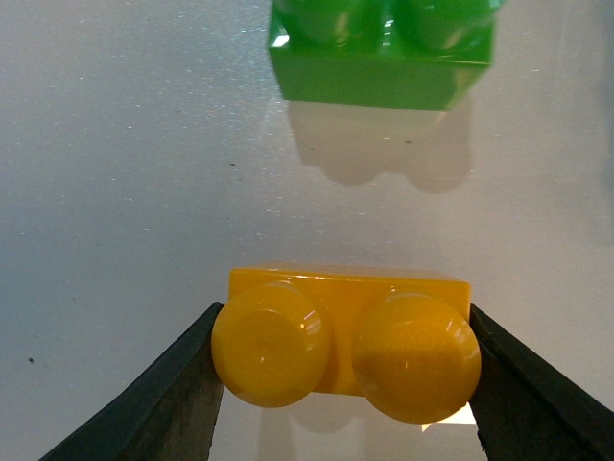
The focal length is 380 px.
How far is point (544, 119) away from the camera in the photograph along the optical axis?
0.142m

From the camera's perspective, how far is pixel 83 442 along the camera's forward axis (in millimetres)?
57

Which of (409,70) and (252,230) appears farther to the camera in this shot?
(252,230)

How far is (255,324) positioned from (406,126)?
10.0 cm

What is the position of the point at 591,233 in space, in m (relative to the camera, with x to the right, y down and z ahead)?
(0.104, -0.001, 0.139)

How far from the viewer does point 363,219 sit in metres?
0.143

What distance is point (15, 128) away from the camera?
0.153m

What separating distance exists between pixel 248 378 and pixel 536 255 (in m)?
0.116

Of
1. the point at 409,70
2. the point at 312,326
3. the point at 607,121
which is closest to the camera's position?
the point at 312,326

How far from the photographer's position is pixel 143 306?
0.147 m

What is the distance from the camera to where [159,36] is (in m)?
0.151

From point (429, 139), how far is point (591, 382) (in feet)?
0.347

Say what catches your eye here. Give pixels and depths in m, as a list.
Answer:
- table [115,144]: 0.151 m
- yellow block [348,287]: 0.092 m
- green brick [384,72]: 0.112 m

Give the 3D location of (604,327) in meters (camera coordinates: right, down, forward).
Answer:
(0.108, 0.033, 0.137)

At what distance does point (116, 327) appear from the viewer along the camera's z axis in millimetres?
148

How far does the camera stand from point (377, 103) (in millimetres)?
138

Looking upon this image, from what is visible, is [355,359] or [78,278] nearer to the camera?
[355,359]
